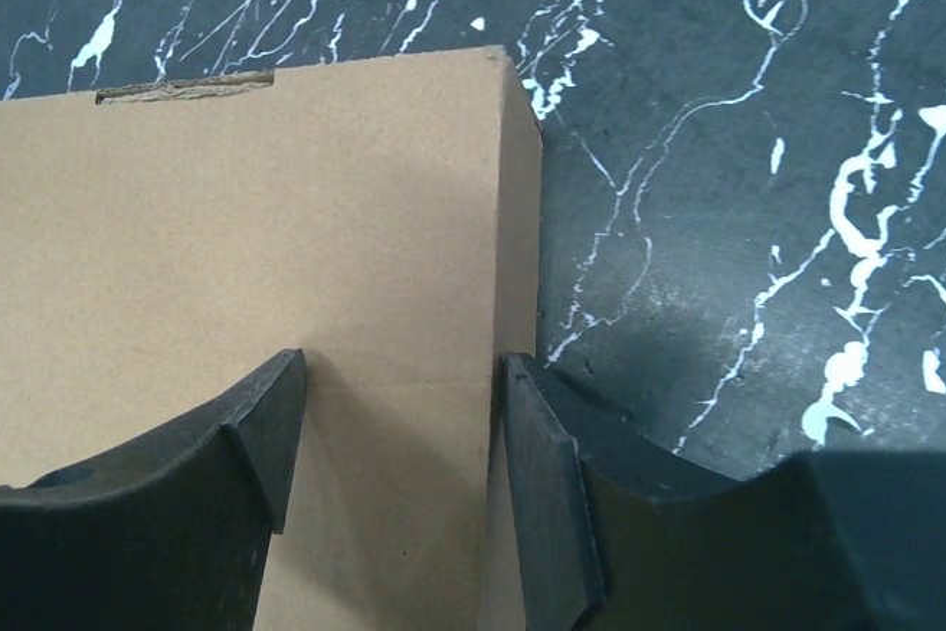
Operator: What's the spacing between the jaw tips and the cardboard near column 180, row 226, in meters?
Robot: 0.071 meters
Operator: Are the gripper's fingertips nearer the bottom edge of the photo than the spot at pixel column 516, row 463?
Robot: no
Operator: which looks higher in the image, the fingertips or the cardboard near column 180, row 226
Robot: the cardboard near column 180, row 226
